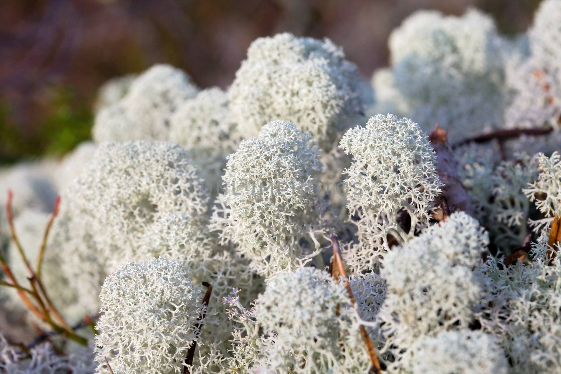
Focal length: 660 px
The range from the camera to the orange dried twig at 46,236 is 28.6 cm.
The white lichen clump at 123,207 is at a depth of 26.1 cm.
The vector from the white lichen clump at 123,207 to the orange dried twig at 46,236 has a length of 4.9 cm.
